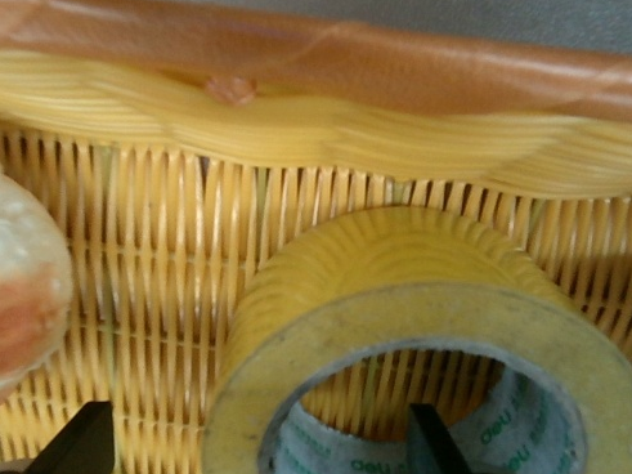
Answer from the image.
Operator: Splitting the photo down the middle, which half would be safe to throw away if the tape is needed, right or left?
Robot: left
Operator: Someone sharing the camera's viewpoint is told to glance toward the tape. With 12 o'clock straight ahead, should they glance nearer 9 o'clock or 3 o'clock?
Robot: 3 o'clock
